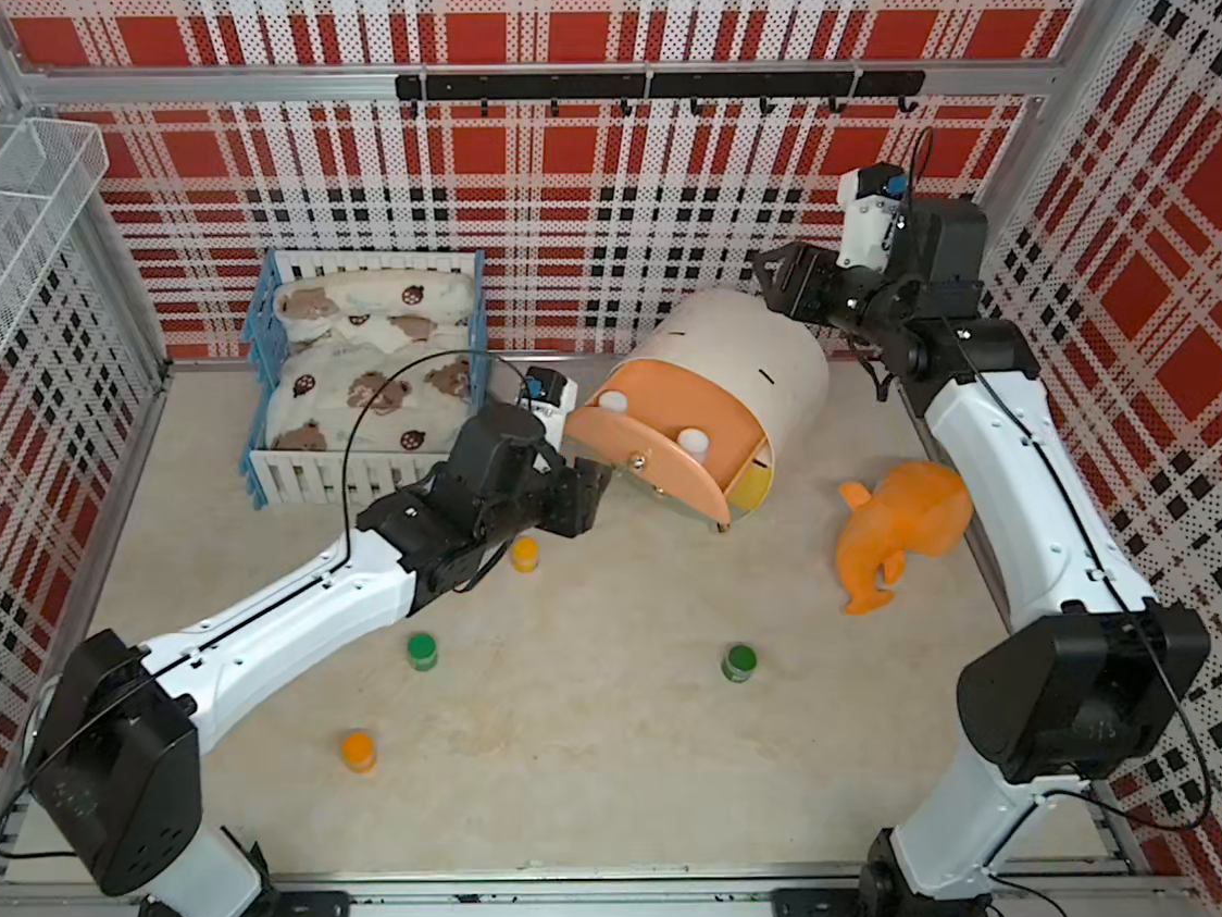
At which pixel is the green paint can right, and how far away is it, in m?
(740, 665), 0.897 m
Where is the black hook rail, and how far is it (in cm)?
(412, 90), 89.8 cm
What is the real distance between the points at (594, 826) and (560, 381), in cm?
46.5
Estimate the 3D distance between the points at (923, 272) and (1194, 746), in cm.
57.5
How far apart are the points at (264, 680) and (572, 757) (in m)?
0.477
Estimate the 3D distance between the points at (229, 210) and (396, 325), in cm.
27.3
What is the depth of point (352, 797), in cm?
83.5
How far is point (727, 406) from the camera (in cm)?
87.5
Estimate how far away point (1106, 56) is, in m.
0.873
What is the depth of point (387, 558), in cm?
56.0
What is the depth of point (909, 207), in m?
0.613
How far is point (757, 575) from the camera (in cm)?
100.3
